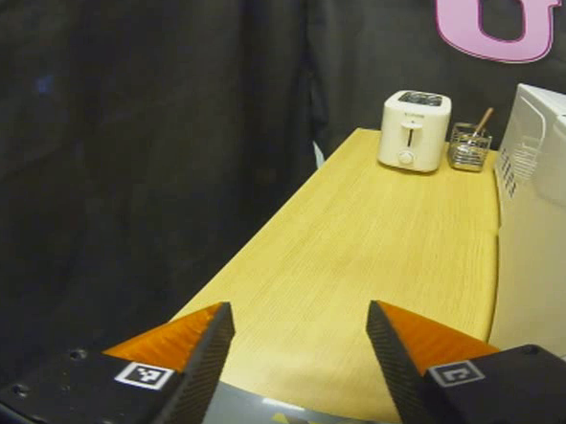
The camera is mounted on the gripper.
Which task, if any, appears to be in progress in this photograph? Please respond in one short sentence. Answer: The gripper is open and holding nothing above the work surface, so no specific task can be determined.
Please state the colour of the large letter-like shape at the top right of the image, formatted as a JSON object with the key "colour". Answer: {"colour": "pink"}
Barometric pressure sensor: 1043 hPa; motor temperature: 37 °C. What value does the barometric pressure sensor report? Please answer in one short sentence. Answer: The barometric pressure sensor reports 1043 hPa.
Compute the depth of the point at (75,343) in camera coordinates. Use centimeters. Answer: The point at (75,343) lies at roughly 40.4 cm from the camera.
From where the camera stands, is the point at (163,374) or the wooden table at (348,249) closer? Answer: The point at (163,374) and the wooden table at (348,249) differ in depth, and the closer of them is the point at (163,374).
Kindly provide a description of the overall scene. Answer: A light wooden surface extends away from the camera, with a small kitchen appliance and a wire-like holder containing a utensil at its far end. A large white object stands along the right side, and dark fabric covers the background. Two gripper fingers with orange parts and square printed markers are visible at the bottom of the image.
